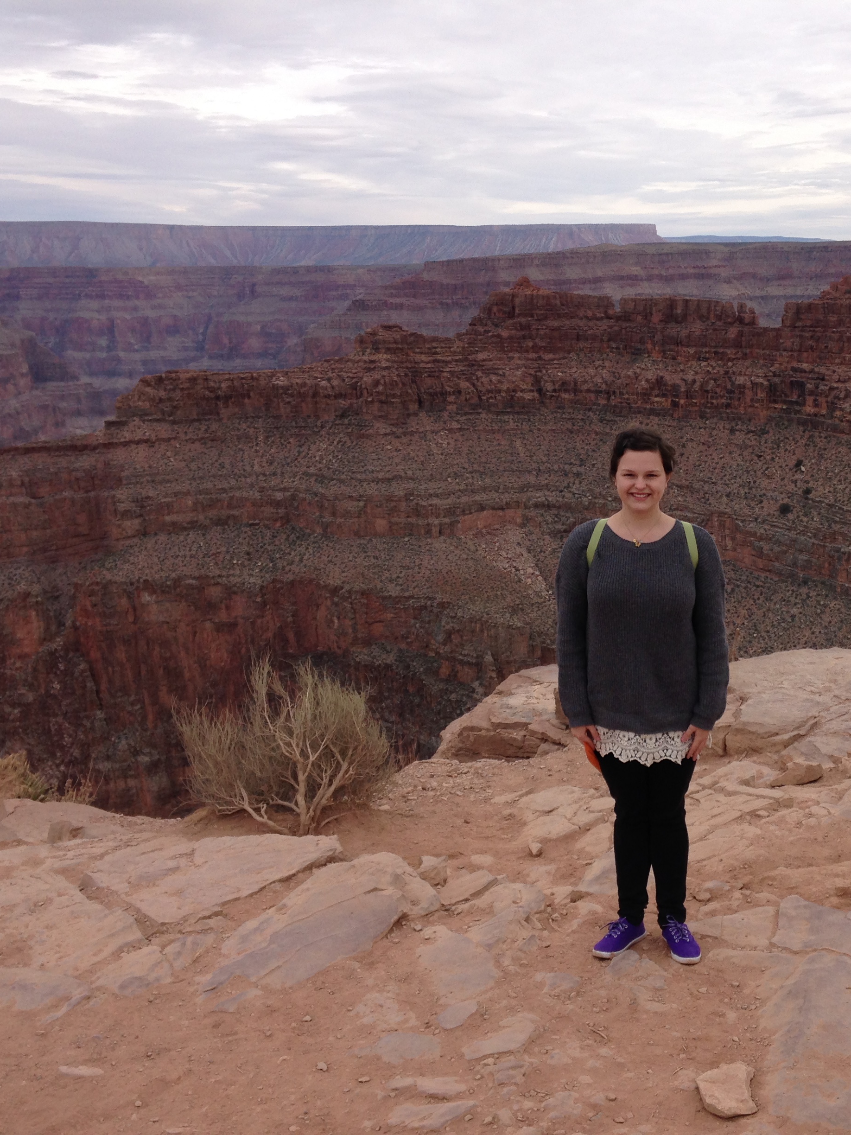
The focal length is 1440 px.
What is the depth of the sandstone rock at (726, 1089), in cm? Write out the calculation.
Edges: (696, 1080), (750, 1080)
Physical size ≈ 13.9 cm
Size in pixels = 750 - 696 = 54 px
Distance = focal length · physical size / size in pixels = 1440 · 13.9 / 54 = 370.7 cm
